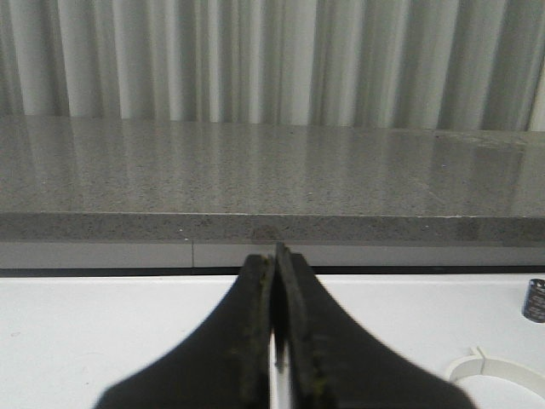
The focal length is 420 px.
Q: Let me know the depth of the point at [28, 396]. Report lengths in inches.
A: Around 15.3 inches.
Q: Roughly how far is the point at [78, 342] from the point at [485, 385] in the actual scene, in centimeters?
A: Best guess: 42.8 centimeters.
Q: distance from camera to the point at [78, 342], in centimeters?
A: Looks like 45.9 centimeters.
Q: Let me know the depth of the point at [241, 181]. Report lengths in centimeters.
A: 68.3 centimeters or so.
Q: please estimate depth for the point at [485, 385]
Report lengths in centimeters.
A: The camera is 42.3 centimeters from the point at [485, 385].
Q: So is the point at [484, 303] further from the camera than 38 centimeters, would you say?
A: yes
